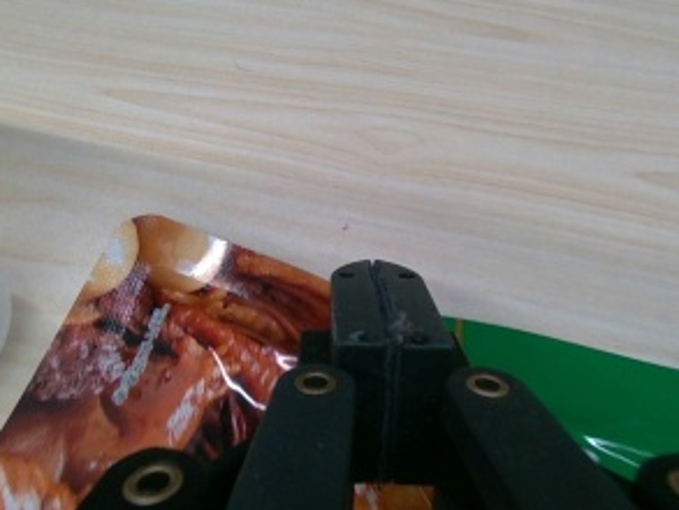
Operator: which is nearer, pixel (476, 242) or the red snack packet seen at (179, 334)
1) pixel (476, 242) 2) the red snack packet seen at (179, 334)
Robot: 2
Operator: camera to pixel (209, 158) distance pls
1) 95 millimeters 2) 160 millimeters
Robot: 2
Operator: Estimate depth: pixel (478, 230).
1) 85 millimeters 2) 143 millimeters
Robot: 2
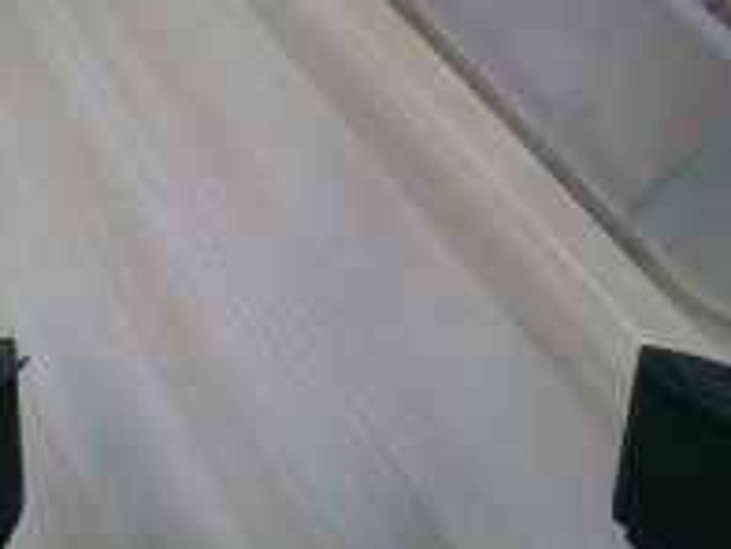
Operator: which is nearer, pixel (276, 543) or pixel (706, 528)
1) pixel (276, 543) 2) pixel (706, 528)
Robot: 2
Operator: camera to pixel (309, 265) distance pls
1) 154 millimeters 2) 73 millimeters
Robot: 1
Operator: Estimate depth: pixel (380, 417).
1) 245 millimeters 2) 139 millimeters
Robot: 2
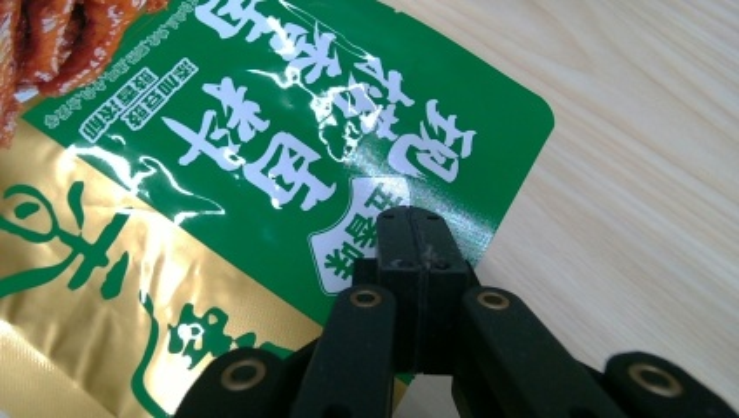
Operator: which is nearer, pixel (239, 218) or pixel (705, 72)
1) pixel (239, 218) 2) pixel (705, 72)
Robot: 1
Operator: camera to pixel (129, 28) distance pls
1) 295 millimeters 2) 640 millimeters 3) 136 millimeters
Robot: 3
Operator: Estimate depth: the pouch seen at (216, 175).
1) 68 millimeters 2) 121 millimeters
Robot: 2
